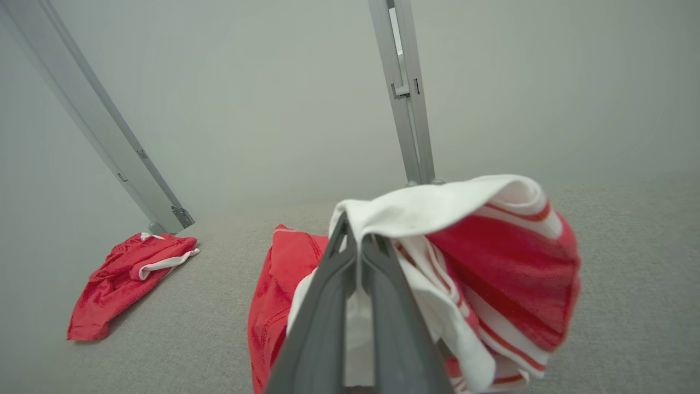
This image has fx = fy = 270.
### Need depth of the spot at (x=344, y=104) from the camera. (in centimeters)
~69.5 cm

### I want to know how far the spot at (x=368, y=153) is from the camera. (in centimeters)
~74.6 cm

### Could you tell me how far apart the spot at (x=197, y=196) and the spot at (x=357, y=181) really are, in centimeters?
~70.2 cm

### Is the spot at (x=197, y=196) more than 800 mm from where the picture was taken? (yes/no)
yes

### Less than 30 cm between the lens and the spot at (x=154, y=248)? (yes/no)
no

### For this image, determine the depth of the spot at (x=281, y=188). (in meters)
~0.916 m

